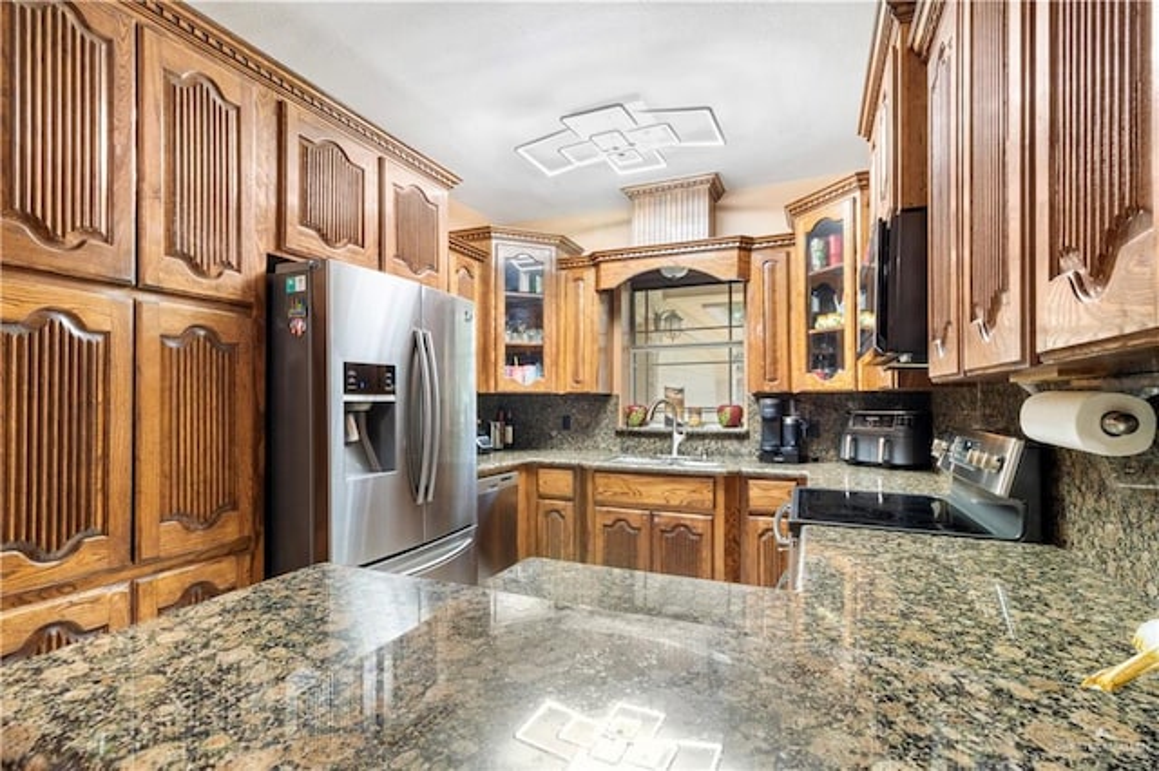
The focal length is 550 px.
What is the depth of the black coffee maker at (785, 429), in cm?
316.8
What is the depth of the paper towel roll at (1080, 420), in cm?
93.7
